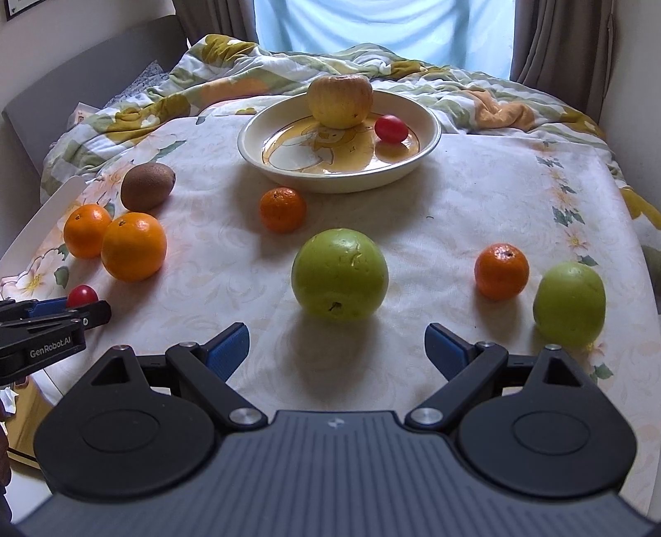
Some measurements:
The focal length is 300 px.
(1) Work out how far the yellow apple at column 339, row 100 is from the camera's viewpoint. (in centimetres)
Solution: 28.3
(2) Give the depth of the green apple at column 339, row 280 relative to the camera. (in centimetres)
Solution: 15.4
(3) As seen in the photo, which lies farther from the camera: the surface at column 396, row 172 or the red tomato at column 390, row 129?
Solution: red tomato at column 390, row 129
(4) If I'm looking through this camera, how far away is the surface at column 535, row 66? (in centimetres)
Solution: 90.4
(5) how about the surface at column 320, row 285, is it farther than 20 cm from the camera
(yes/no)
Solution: No
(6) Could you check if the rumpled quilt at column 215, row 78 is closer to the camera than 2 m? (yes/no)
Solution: Yes
